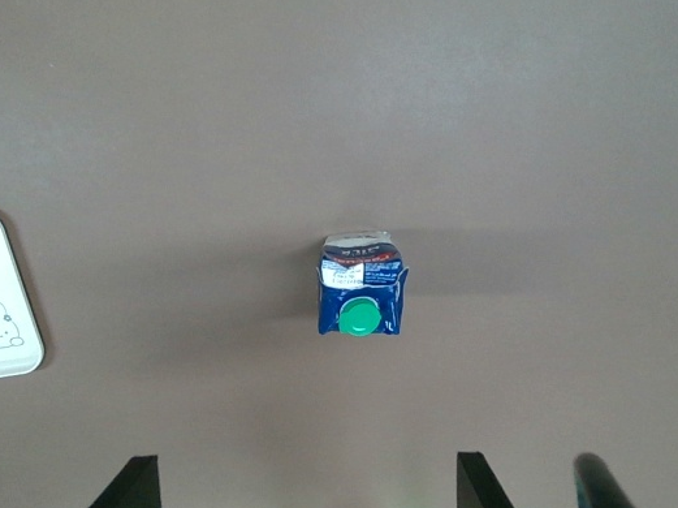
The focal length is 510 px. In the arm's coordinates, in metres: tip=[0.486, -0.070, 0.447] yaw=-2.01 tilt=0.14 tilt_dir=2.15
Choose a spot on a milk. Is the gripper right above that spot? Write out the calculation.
Milk: at (362, 289)
Where the gripper would land: (347, 279)
Offset right in the image ~ 0.011 m
Offset up in the image ~ -0.009 m
Image right, in the arm's axes = (cos(yaw), sin(yaw)) = (cos(-2.01), sin(-2.01)) = (-0.425, -0.905)
Image up, in the arm's axes = (-sin(yaw), cos(yaw)) = (0.905, -0.425)
Move = offset right * image right + offset up * image up = 0.011 * (-0.425, -0.905) + (-0.009) * (0.905, -0.425) = (-0.013, -0.006) m
Target = tip + move = (0.486, -0.070) + (-0.013, -0.006) = (0.473, -0.076) m
Length of the move = sqrt((-0.013)**2 + (-0.006)**2) = 0.014 m
Lined up (within 0.02 m)? 0.014 < 0.02, so yes
